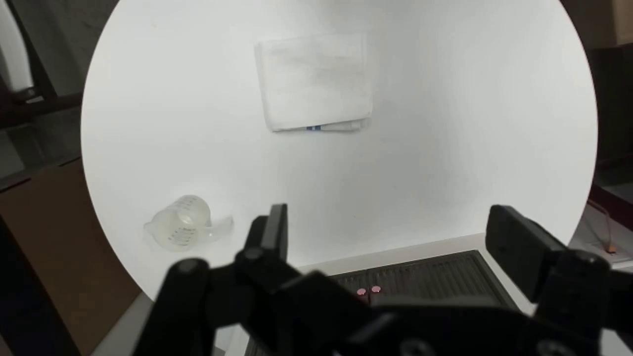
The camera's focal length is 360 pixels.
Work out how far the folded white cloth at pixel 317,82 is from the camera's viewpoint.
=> It's 57.8 centimetres away.
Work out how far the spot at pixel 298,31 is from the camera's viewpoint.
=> It's 57.1 centimetres away.
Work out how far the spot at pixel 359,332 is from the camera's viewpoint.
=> It's 7.9 centimetres away.
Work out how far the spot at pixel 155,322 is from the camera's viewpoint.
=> It's 8.6 centimetres away.
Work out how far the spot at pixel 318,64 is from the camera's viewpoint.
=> It's 56.8 centimetres away.
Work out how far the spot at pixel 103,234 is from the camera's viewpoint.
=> It's 129.8 centimetres away.
